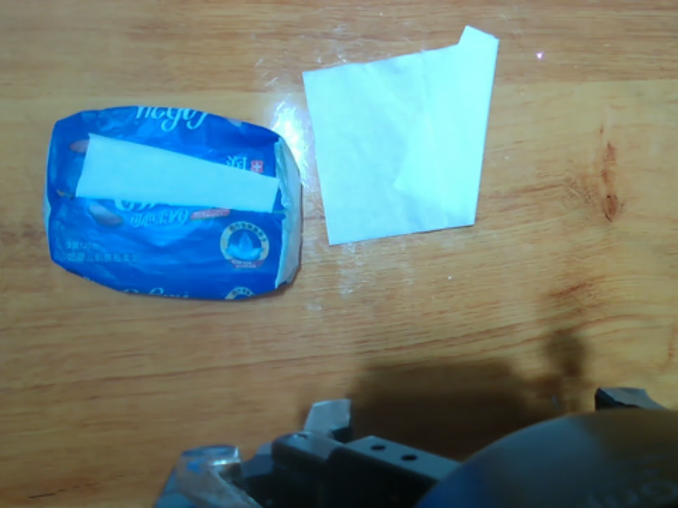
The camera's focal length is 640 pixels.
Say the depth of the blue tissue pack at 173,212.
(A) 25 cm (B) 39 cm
(B) 39 cm
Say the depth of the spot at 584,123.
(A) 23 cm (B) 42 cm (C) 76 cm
(B) 42 cm
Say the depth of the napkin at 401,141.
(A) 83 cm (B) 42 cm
(B) 42 cm
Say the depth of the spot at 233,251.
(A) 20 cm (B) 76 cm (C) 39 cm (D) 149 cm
(C) 39 cm
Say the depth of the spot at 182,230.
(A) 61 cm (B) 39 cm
(B) 39 cm
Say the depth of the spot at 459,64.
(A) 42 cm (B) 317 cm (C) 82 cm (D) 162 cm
(A) 42 cm
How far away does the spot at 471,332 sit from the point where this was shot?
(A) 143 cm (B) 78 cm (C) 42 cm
(C) 42 cm
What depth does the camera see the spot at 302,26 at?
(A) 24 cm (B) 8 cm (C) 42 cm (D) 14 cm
(C) 42 cm
